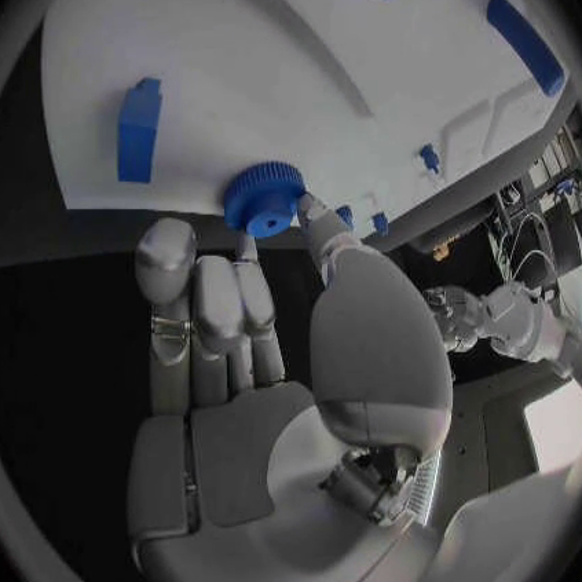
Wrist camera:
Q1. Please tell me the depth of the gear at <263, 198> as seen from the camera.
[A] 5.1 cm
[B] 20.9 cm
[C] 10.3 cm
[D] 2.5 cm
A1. C

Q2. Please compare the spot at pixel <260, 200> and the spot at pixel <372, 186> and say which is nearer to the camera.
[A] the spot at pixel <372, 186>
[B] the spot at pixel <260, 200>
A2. B

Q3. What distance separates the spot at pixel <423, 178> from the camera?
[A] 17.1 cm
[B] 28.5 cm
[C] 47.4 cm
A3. A

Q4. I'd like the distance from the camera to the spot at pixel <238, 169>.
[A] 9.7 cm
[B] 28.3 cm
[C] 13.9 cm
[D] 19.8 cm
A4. A

